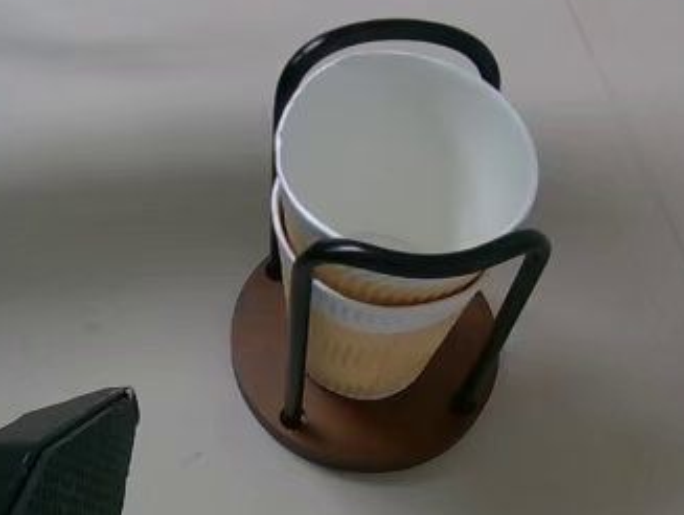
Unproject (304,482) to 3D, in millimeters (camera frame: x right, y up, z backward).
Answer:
(-13, -78, -281)

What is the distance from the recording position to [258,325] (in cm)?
30.4

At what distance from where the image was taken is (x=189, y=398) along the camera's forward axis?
29.4 cm

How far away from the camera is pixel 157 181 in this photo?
1.135 ft

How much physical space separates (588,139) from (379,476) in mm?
191

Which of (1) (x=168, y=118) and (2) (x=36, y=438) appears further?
(1) (x=168, y=118)

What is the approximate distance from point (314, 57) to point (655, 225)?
18.9 centimetres

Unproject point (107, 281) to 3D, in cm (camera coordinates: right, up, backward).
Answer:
(-9.0, -1.0, -31.7)

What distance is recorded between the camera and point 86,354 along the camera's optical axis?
0.30 metres

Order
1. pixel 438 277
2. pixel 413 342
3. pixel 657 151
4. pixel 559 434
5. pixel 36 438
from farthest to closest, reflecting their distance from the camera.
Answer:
pixel 657 151 → pixel 559 434 → pixel 413 342 → pixel 438 277 → pixel 36 438

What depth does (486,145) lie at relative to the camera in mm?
245

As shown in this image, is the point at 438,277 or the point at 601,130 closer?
the point at 438,277

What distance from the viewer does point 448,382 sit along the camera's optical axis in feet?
0.97

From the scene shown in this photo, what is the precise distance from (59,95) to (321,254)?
214 millimetres

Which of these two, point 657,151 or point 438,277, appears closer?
point 438,277

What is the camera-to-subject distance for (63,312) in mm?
308

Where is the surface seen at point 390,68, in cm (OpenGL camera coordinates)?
(1.4, 5.5, -24.5)

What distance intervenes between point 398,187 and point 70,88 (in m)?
0.18

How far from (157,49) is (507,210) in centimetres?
21.9

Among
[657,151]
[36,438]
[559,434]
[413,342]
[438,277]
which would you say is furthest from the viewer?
[657,151]

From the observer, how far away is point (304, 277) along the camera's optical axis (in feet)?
0.70

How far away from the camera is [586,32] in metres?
0.42

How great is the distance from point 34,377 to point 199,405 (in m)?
0.06
